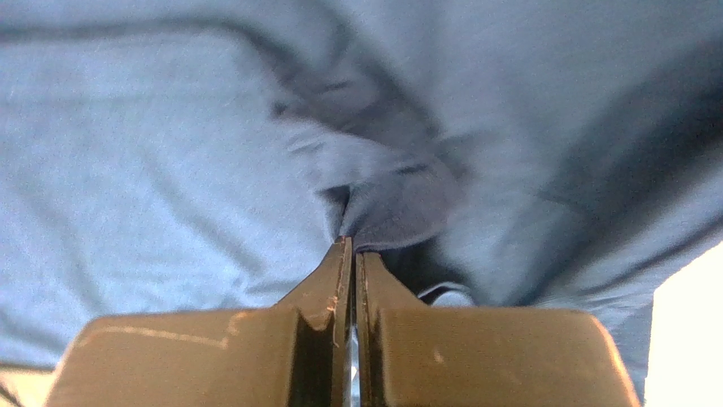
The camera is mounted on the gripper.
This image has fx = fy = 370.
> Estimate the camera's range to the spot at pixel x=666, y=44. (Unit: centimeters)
around 12.5 cm
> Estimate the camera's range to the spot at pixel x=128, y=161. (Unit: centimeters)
around 18.3 cm
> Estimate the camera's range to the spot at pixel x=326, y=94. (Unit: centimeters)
around 15.2 cm
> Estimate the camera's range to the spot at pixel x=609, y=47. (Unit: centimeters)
around 12.8 cm
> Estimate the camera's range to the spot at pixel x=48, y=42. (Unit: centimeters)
around 14.9 cm
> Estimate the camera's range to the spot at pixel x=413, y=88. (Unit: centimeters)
around 14.7 cm
